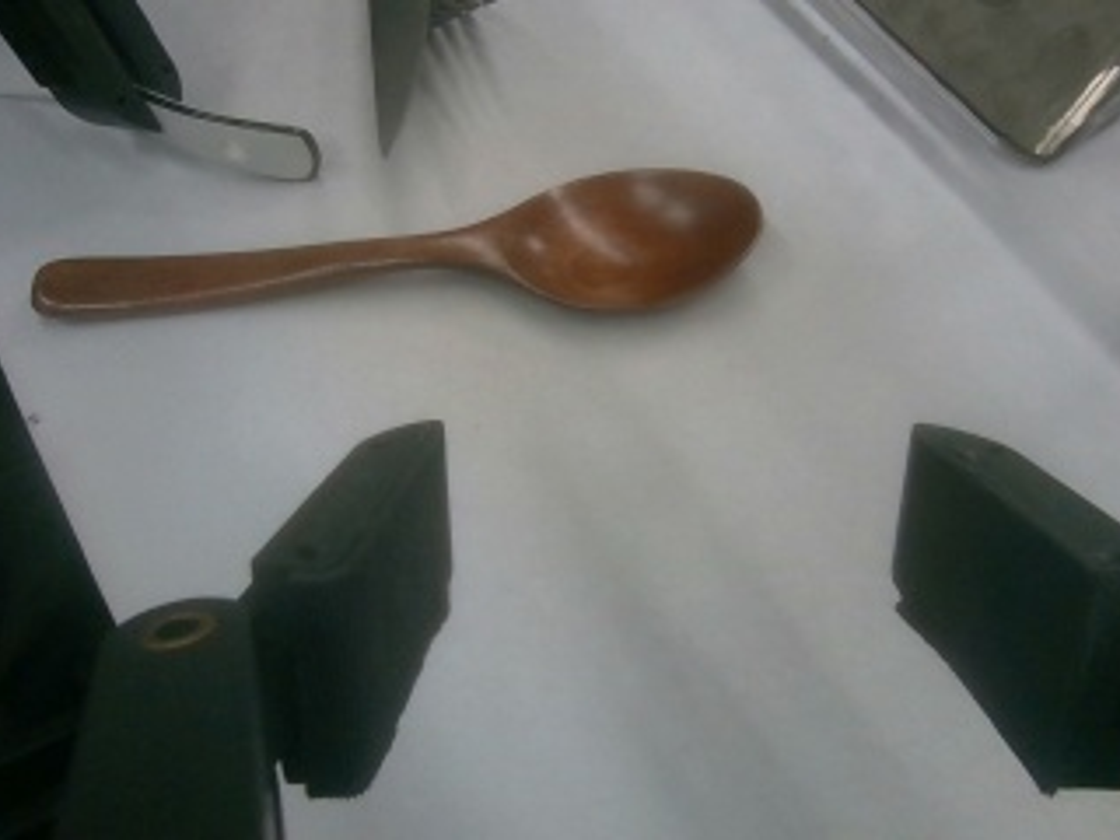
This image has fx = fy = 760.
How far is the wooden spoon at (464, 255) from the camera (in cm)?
18.9
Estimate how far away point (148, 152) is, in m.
0.21
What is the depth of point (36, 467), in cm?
19.7
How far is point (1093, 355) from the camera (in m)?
0.20
